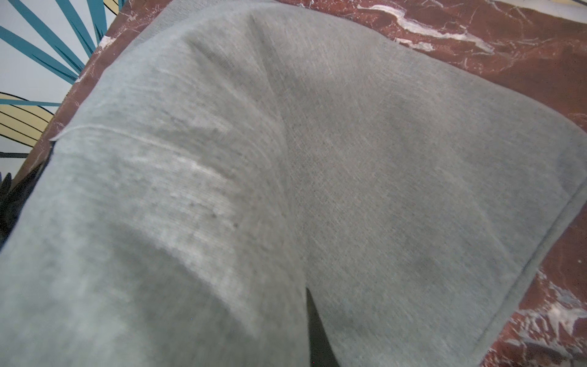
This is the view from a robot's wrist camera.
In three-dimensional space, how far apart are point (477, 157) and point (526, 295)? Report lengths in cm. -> 9.8 centimeters
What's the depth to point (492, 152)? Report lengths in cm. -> 16.0 centimeters
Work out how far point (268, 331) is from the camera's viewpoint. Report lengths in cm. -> 7.1 centimeters
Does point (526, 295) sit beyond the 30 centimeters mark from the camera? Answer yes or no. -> No
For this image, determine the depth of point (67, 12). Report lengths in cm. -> 31.9 centimeters
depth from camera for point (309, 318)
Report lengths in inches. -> 2.9 inches
